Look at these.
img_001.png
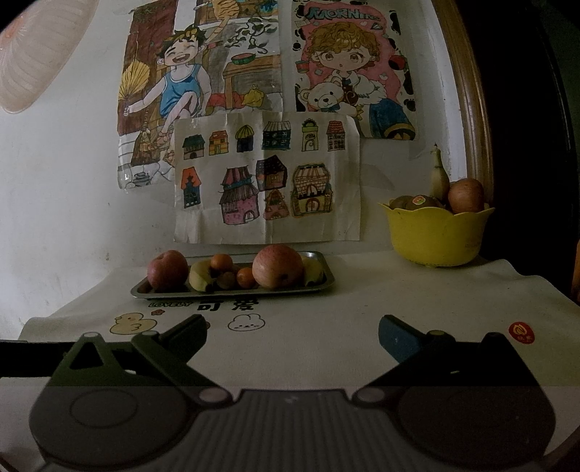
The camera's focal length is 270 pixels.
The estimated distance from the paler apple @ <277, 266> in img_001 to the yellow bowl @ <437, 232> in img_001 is 238 millimetres.
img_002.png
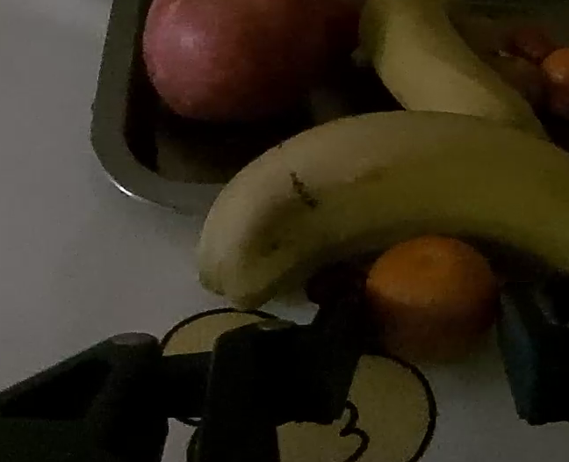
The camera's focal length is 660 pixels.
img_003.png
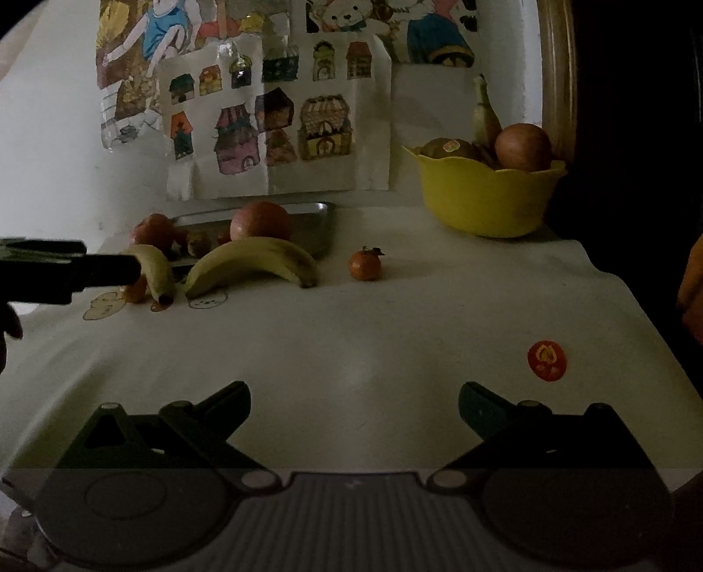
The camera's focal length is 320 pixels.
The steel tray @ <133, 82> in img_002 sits 228 millimetres from the camera.
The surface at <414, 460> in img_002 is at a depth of 152 millimetres.
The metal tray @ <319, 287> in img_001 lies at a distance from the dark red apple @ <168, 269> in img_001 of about 226 millimetres.
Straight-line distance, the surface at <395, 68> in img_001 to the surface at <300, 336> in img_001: 577 millimetres.
